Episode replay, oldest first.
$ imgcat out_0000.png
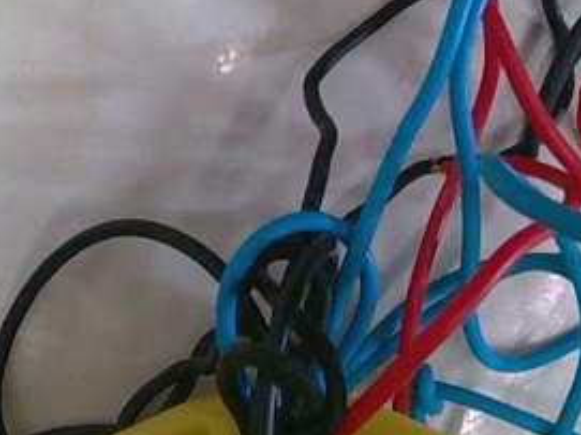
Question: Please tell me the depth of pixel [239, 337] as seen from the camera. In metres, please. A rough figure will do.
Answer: 0.09m

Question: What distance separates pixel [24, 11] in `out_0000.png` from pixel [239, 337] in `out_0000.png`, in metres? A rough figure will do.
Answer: 0.04m

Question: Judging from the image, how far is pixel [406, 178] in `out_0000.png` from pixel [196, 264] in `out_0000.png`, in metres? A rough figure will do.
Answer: 0.03m

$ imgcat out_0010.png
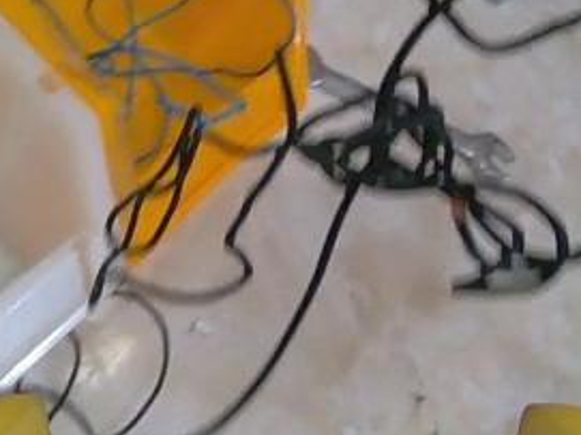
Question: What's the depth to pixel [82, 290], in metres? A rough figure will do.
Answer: 0.26m

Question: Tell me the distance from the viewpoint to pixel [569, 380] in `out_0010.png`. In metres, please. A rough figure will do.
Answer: 0.42m

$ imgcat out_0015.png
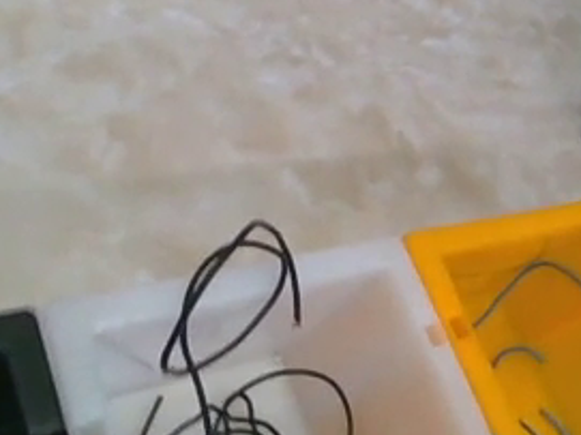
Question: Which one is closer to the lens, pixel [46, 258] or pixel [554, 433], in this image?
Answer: pixel [46, 258]

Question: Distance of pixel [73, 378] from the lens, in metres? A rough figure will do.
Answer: 0.21m

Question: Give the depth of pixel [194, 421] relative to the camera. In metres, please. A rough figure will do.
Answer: 0.30m

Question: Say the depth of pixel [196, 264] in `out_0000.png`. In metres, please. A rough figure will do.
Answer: 0.10m

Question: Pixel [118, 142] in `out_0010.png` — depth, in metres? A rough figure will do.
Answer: 0.25m

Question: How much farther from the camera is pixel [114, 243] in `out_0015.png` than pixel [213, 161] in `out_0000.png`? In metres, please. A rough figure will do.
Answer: 0.22m

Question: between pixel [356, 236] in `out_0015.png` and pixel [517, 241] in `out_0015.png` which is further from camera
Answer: pixel [356, 236] in `out_0015.png`

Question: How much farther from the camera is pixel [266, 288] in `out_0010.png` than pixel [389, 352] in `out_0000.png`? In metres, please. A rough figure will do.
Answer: 0.25m

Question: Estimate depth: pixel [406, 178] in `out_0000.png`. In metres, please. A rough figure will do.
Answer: 0.10m

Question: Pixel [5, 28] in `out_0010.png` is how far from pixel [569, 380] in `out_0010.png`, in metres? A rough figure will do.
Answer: 0.31m

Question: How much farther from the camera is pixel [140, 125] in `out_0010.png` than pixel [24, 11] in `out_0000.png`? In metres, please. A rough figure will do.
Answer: 0.25m

